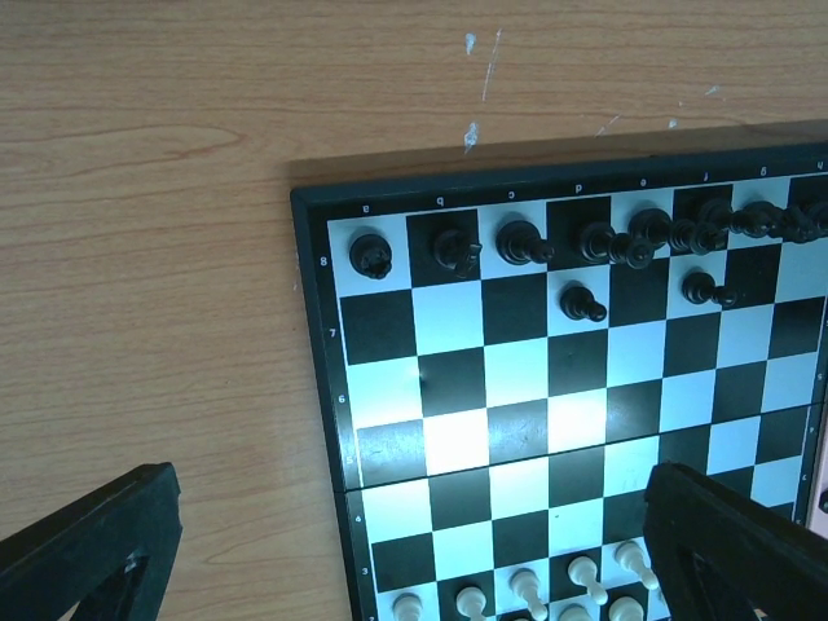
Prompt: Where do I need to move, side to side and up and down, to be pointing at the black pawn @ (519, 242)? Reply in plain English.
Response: Relative to where the gripper currently aims, the black pawn @ (519, 242) lies 1.8 inches to the right and 0.4 inches up.

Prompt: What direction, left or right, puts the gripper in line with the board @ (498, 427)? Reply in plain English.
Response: In this image, the board @ (498, 427) sits on the gripper's right.

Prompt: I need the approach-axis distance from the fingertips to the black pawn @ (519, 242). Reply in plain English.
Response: Only counting the approach direction, the black pawn @ (519, 242) is forward of the fingertip plane by 5.2 inches.

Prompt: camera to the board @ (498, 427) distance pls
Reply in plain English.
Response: The estimated depth of the board @ (498, 427) from the camera is 9.8 inches.

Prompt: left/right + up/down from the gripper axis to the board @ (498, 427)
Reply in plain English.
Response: To line the gripper up with the board @ (498, 427) in its own frame, it should move 1.7 inches to the right and 3.3 inches down.

